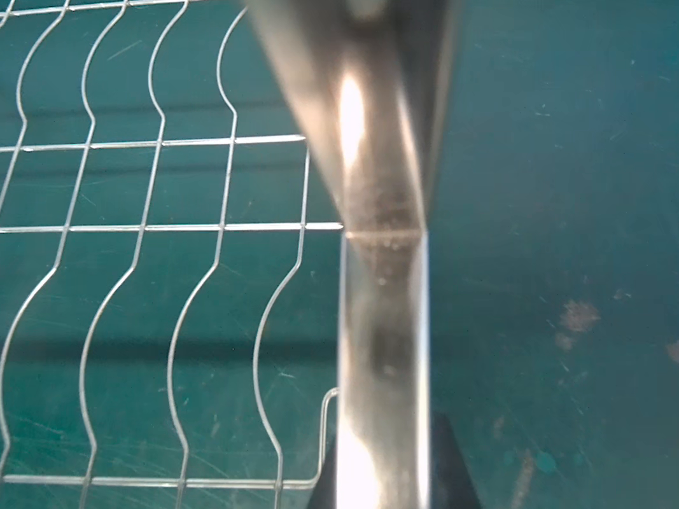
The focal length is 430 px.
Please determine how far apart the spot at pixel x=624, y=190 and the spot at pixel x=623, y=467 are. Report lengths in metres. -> approx. 0.116 metres
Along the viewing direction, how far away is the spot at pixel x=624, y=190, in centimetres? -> approx. 19.9 centimetres
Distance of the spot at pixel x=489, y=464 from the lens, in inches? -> approx. 7.4 inches
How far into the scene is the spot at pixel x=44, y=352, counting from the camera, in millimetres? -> approx. 232 millimetres
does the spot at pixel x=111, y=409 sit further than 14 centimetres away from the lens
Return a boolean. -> true
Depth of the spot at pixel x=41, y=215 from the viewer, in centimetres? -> approx. 24.0 centimetres
